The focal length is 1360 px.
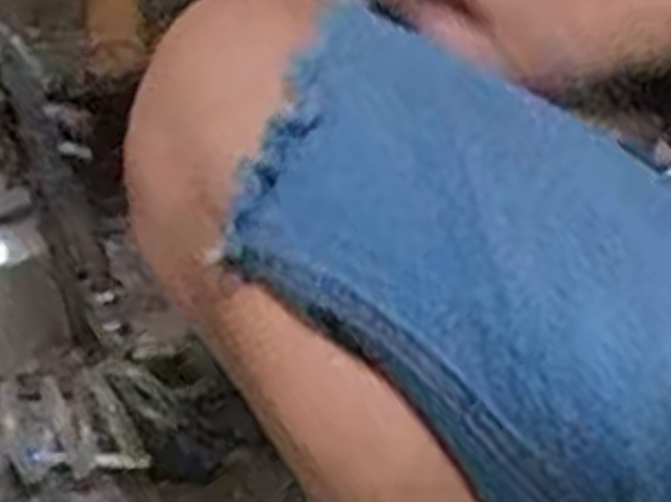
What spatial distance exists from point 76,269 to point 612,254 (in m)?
0.39

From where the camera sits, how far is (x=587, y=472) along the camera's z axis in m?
0.43

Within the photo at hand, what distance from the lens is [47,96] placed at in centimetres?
70.7

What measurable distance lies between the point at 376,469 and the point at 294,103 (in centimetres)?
13.2

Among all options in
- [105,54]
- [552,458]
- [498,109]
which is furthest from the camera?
[105,54]

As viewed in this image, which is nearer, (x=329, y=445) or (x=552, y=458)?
(x=552, y=458)

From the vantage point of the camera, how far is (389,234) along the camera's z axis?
45.1cm

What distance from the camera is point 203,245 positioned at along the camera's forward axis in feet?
1.59

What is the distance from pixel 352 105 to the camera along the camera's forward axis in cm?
46.9

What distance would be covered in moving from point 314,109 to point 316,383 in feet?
0.31

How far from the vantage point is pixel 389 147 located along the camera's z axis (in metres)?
0.47

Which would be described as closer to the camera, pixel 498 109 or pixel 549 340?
pixel 549 340

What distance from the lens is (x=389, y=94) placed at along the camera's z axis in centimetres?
48.2

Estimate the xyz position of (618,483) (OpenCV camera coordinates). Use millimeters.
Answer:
(87, 72, 427)

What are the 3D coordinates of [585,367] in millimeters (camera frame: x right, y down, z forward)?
(79, 37, 438)

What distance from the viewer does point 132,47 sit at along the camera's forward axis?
0.77 m

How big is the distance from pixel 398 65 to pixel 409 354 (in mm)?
116

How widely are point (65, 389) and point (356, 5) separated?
36.1 cm

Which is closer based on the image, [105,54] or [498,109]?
[498,109]

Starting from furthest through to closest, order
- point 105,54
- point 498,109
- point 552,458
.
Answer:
point 105,54, point 498,109, point 552,458

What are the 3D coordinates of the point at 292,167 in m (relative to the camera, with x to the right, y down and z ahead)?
(-0.015, -0.028, 0.456)

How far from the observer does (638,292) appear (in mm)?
448

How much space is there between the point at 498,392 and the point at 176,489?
366 mm
